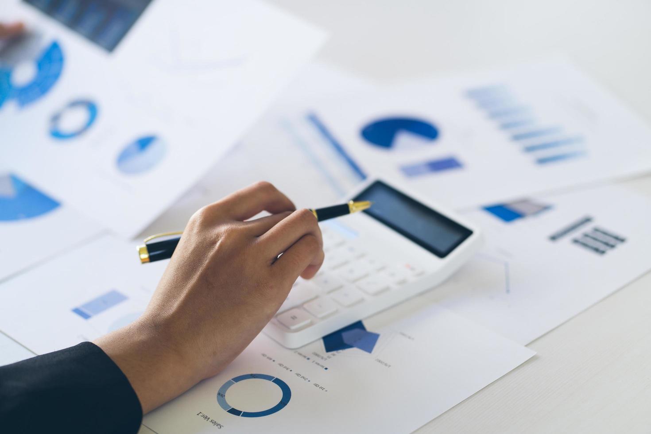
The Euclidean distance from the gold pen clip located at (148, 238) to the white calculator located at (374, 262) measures 13.1 centimetres.
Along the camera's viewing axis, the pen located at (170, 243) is 51.4 centimetres out.
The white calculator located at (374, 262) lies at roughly 55.1 centimetres from the camera.
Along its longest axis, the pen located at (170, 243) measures 13.0 centimetres.
